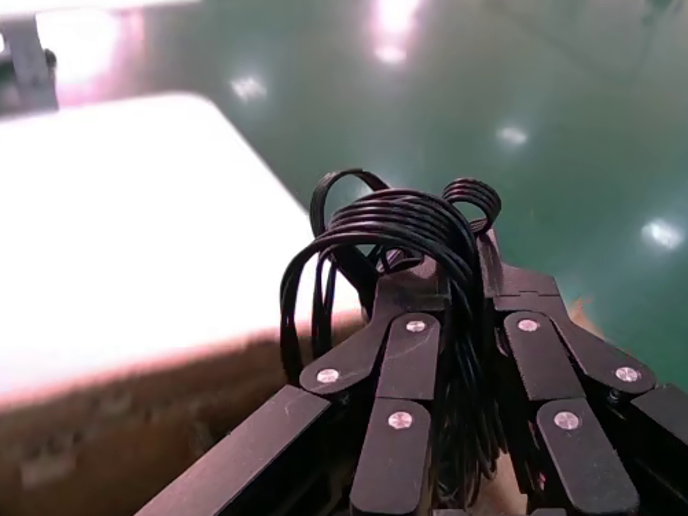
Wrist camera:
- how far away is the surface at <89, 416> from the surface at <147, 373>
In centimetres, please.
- Around 2.2 centimetres.
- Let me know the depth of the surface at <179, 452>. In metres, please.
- Around 0.241 metres.
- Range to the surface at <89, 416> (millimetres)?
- Around 214 millimetres.
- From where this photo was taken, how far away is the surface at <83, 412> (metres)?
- Around 0.213 metres.
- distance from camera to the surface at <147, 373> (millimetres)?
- Around 218 millimetres.
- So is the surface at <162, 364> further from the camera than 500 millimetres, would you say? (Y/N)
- N.
